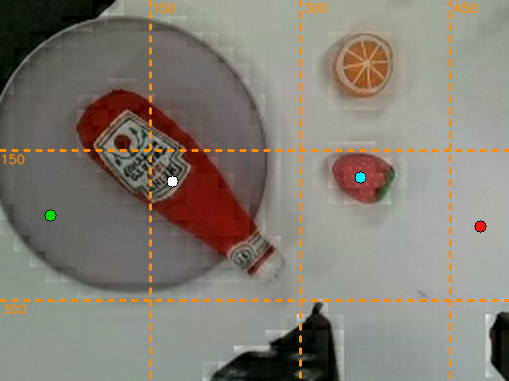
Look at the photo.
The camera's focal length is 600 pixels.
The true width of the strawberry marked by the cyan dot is 5.3 cm.
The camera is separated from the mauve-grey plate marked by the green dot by 52.9 cm.
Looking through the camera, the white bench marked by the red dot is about 55.2 cm away.
